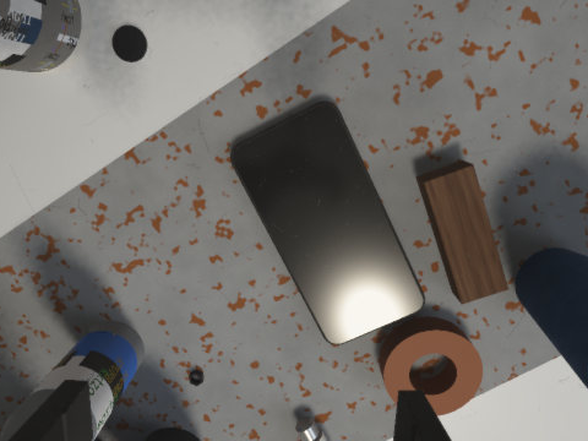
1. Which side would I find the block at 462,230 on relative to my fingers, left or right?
Right, that's it.
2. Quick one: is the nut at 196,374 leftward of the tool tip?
Yes
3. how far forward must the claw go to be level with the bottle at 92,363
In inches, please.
It's 4.9 in.
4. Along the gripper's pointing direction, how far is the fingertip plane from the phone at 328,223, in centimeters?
The phone at 328,223 is 16.2 cm ahead.
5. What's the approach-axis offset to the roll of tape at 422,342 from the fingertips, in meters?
0.150 m.
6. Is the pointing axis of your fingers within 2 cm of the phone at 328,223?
No
